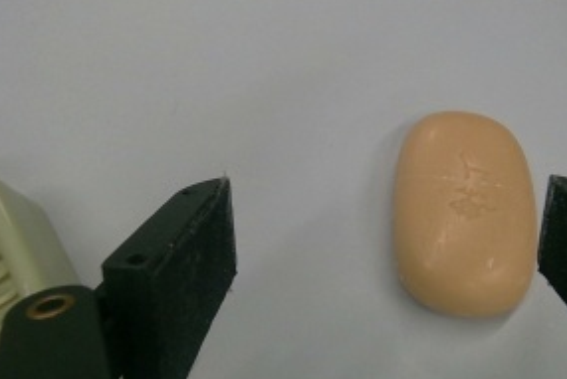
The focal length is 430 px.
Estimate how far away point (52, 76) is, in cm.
22.1
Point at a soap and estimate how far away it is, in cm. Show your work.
Position in the image: (464, 203)
Edges: (393, 214), (534, 214)
Span in pixels = 534 - 393 = 141 px
Real span ≈ 5.4 cm
Depth = focal length * real span / span in pixels = 430 * 5.4 / 141 = 16.5 cm
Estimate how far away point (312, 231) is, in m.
0.183
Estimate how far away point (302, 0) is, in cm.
25.8
